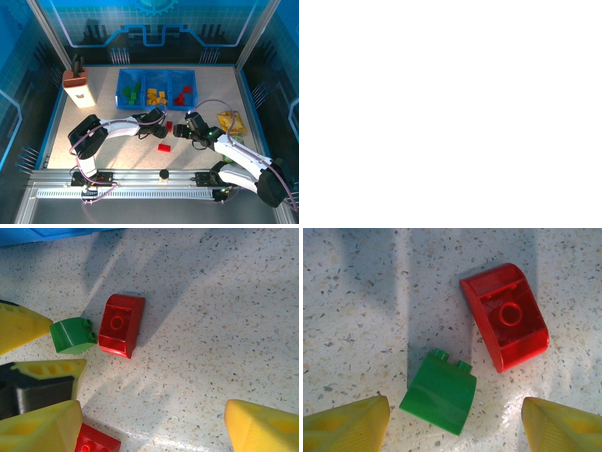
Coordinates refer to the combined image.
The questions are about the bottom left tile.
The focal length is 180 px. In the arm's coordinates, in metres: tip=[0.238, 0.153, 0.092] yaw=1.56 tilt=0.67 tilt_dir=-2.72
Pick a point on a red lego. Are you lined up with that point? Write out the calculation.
Red lego: at (120, 325)
Spot straight below the gripper: (180, 390)
Error right in the picture: about -0.051 m
Error up in the picture: about 0.061 m
Picture right, in the arm's axes = (cos(yaw), sin(yaw)) = (cos(1.56), sin(1.56)) = (0.011, 1.000)
Picture up, in the arm's axes = (-sin(yaw), cos(yaw)) = (-1.000, 0.011)
Move = error right * picture right + error up * picture up = -0.051 * (0.011, 1.000) + 0.061 * (-1.000, 0.011) = (-0.062, -0.050) m
Target = tip + move = (0.238, 0.153) + (-0.062, -0.050) = (0.176, 0.103) m
Distance to move = sqrt((-0.062)^2 + (-0.050)^2) = 0.080 m
Lined up (within 0.02 m)? 0.080 >= 0.02, so no
